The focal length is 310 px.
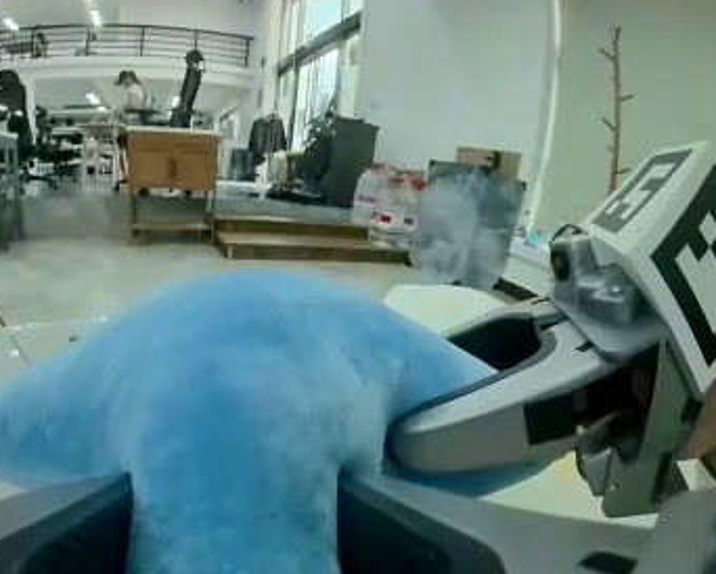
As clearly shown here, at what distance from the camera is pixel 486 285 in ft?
8.088

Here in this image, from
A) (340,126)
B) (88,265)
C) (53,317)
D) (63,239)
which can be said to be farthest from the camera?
(340,126)

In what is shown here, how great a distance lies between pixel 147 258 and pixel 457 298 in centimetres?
155.9

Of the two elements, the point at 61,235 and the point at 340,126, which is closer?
the point at 61,235

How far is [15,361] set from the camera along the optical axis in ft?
0.861

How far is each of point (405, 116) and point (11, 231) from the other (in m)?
3.656

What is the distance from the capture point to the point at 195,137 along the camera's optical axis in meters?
1.691

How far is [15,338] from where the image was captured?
0.269 m

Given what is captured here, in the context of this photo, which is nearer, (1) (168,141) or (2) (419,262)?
(1) (168,141)

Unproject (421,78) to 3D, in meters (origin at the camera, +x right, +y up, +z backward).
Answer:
(0.746, 2.014, -3.032)

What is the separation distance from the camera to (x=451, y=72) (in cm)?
275.8

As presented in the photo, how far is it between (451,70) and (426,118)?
1.639 feet

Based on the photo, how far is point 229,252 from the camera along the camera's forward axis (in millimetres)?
1800

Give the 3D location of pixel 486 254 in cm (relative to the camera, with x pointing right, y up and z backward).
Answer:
(90.0, 22.6, -233.1)

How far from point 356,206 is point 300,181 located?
689mm

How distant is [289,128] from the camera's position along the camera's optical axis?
5.931 meters

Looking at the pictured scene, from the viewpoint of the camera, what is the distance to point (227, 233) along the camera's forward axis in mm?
2004

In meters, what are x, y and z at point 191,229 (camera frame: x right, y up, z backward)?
(-1.111, 0.426, -1.969)

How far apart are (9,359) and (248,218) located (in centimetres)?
198.0

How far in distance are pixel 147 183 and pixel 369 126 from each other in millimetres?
2250

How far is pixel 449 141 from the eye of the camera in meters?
2.878

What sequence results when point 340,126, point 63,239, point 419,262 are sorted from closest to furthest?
point 63,239
point 419,262
point 340,126

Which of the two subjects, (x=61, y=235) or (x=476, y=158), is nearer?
(x=61, y=235)
